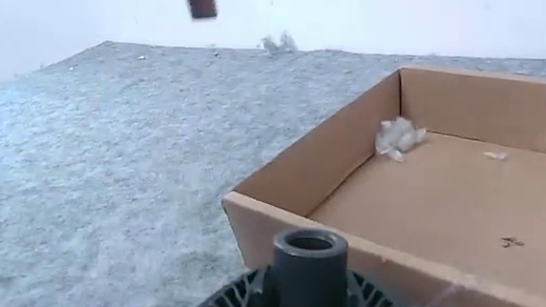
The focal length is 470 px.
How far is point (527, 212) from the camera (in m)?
0.220
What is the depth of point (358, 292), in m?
0.110
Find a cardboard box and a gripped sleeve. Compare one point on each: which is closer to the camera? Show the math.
Cardboard box: at (334, 158), depth ≈ 25.1 cm
Gripped sleeve: at (308, 306), depth ≈ 11.1 cm
Depths: 11.1 < 25.1
Closer: gripped sleeve
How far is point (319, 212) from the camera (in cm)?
24.3
